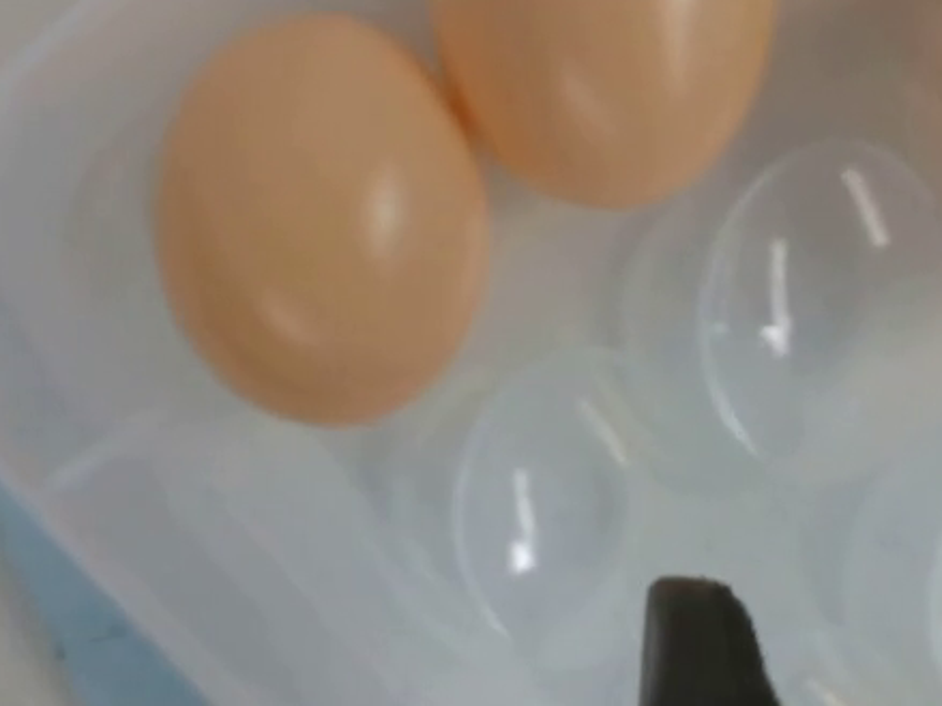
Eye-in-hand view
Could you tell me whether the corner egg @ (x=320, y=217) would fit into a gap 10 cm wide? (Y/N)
Y
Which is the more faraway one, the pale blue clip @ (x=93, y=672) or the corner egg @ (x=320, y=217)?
The pale blue clip is further away.
